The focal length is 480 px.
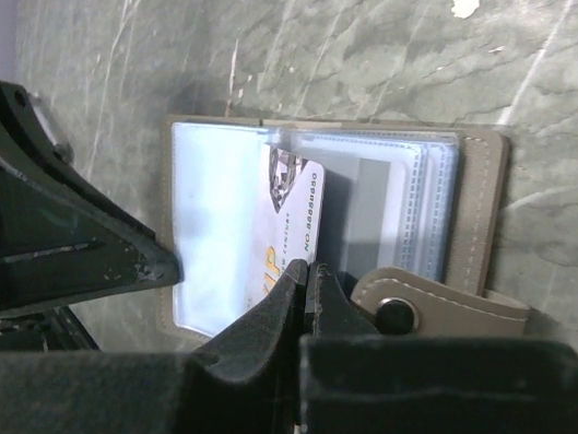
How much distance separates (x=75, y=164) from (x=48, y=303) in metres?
0.228

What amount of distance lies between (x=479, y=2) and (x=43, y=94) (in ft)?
1.583

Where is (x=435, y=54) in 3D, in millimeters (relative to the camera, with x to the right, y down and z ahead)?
(43, -47, 134)

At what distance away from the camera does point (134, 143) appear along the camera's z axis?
31.0 centimetres

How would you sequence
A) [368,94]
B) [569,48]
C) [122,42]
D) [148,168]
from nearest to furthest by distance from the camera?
[569,48], [368,94], [148,168], [122,42]

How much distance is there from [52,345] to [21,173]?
267 millimetres

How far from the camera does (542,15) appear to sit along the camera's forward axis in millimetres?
110

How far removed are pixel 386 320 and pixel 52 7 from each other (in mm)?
484

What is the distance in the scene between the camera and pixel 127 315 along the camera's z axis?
0.324 meters

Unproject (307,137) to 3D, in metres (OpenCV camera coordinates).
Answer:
(0.007, -0.027, 0.161)

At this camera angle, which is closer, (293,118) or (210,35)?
(293,118)

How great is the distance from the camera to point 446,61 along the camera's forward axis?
0.430 ft

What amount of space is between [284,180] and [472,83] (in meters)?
0.070

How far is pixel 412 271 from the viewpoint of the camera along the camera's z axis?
13.2cm

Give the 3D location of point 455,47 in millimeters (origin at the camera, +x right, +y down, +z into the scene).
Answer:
(47, -47, 129)

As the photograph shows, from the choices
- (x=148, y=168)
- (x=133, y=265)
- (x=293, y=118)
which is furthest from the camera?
(x=148, y=168)

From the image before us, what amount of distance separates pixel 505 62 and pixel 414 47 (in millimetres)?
31

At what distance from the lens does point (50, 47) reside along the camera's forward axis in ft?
1.559

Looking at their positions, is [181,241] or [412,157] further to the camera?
[181,241]

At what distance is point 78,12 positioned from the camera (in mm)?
407

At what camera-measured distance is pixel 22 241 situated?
0.211 meters

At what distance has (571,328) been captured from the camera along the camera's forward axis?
0.105 metres

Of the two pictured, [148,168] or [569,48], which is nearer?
[569,48]
